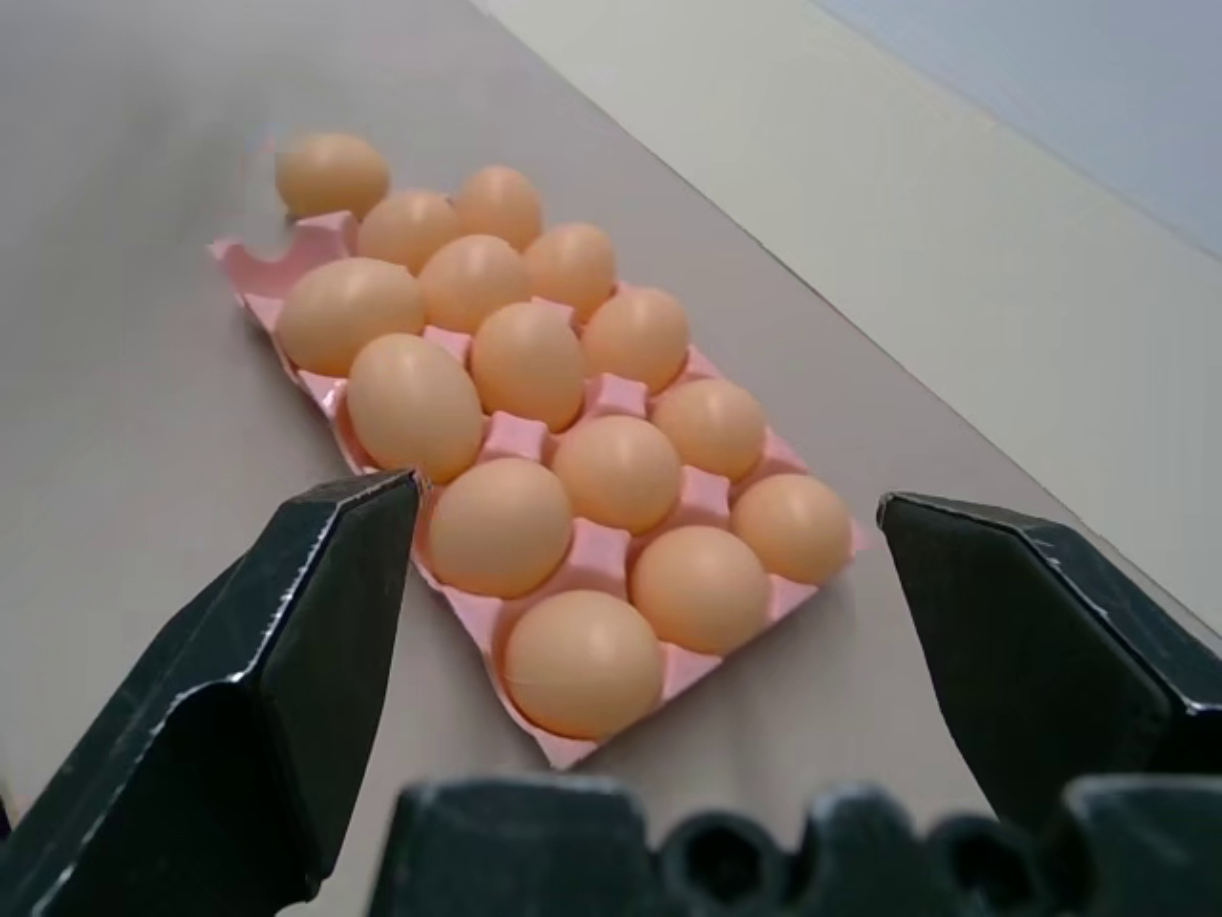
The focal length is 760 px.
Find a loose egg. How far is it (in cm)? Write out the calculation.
Pixel: (333, 172)
Edges: (275, 175), (390, 175)
Span in pixels = 390 - 275 = 115 px
Actual span ~ 4.8 cm
Distance = focal length * actual span / span in pixels = 760 * 4.8 / 115 = 31.7 cm
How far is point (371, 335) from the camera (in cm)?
25.1
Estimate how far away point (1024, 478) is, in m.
0.336
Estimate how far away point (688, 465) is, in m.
0.258
